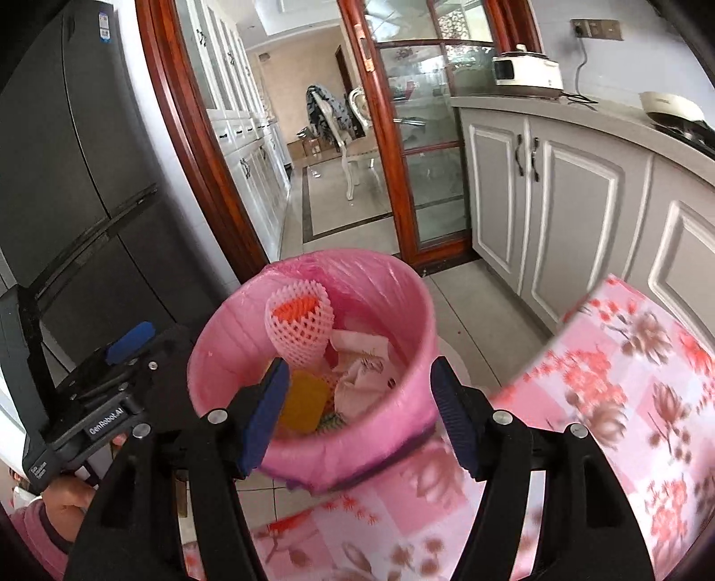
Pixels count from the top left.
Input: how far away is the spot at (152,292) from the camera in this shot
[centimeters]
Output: 63.6 centimeters
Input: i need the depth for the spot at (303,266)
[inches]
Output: 13.0 inches
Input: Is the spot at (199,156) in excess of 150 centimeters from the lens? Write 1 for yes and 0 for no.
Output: 0
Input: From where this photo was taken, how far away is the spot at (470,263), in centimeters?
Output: 130.4 centimeters
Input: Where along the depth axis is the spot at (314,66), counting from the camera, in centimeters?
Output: 385.8 centimeters
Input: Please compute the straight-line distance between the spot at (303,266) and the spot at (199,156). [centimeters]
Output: 89.2 centimeters
